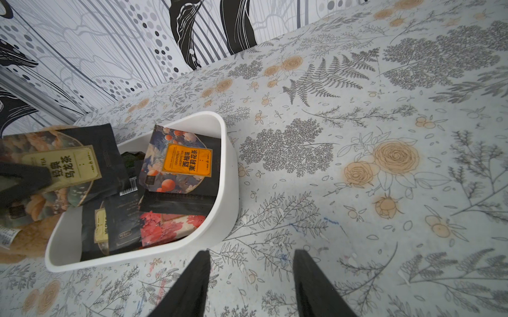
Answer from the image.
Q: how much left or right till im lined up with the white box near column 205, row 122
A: Left 6.6 centimetres.
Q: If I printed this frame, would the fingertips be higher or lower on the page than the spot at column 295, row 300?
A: Higher.
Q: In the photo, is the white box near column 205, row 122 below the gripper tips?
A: No.
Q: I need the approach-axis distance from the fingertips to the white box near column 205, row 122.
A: 17.9 centimetres.
